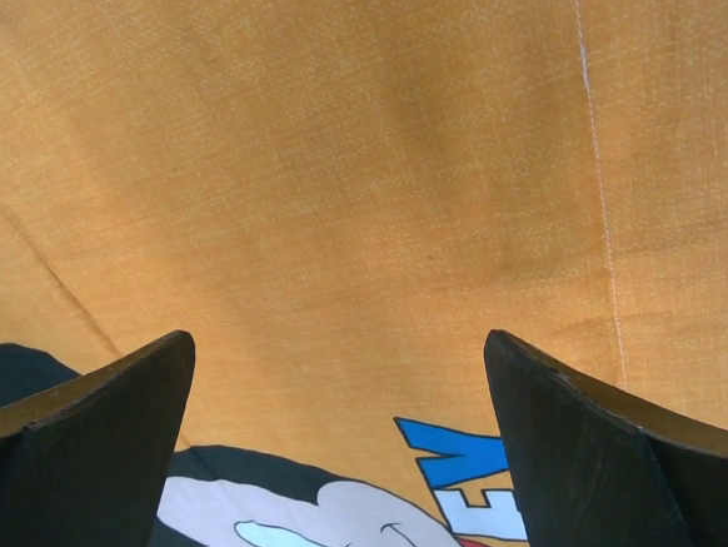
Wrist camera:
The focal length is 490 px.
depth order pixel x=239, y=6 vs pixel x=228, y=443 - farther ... pixel x=228, y=443
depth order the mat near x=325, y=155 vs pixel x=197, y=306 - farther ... pixel x=197, y=306
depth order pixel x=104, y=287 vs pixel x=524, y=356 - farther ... pixel x=104, y=287
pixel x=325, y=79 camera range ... 6.0 inches
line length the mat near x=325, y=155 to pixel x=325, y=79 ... 1.0 inches
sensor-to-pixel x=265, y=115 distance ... 6.4 inches
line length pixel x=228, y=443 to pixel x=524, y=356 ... 8.6 inches
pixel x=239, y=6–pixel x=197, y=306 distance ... 5.1 inches
